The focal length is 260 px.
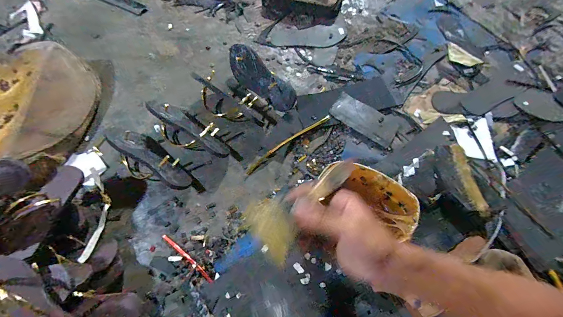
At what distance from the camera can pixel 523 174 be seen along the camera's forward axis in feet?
1.98

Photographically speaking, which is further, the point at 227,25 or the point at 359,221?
the point at 227,25

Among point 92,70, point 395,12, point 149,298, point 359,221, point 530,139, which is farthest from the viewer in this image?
point 395,12

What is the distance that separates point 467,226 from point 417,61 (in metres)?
0.47

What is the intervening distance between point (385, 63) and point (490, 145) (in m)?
0.34

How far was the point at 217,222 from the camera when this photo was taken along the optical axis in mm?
608

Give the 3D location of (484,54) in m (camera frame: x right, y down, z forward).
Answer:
(0.584, -0.297, 0.747)

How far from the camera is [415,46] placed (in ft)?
2.52

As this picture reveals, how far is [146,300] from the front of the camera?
0.53m

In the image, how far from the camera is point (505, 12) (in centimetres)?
86.0

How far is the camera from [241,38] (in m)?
0.82

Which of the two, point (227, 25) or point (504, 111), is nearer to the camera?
point (504, 111)

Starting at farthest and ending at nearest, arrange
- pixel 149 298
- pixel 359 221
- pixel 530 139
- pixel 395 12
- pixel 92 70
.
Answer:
pixel 395 12, pixel 92 70, pixel 530 139, pixel 149 298, pixel 359 221

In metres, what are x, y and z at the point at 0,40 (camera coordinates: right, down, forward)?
(-0.934, -0.392, 0.864)

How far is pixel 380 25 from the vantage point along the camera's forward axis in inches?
31.71

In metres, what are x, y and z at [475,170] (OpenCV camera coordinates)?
(0.447, 0.027, 0.598)

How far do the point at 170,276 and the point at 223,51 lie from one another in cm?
63.2

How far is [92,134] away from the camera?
69.1cm

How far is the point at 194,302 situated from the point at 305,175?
363 mm

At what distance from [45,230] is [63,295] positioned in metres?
0.14

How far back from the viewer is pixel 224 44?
2.664 ft

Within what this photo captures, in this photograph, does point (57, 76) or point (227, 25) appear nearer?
point (57, 76)

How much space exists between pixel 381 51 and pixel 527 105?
0.41 metres
